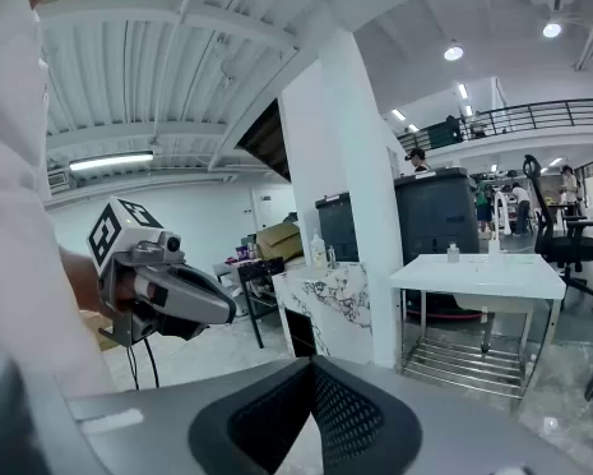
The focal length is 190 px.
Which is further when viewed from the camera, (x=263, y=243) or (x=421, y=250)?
(x=263, y=243)

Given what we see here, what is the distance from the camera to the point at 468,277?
0.604 meters

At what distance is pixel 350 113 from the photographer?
116.5 cm

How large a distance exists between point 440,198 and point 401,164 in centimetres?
259.6

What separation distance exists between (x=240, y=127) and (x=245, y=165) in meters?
1.618

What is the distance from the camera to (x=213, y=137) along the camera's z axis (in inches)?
108.93

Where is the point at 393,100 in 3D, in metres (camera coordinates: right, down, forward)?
(2.539, -3.888, 4.472)

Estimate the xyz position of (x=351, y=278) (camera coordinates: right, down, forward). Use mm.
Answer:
(335, 250, 1121)

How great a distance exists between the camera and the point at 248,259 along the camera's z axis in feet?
8.147

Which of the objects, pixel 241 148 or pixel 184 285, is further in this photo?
pixel 241 148

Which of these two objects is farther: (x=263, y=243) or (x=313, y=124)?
(x=263, y=243)

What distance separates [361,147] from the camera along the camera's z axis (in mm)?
1138

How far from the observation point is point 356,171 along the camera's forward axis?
1.193m

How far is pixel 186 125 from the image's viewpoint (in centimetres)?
244.8

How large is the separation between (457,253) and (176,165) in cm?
476.8

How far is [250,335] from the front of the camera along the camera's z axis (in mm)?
2100

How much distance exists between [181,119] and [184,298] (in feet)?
10.520

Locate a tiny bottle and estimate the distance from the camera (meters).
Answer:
[453, 253], 0.864 meters
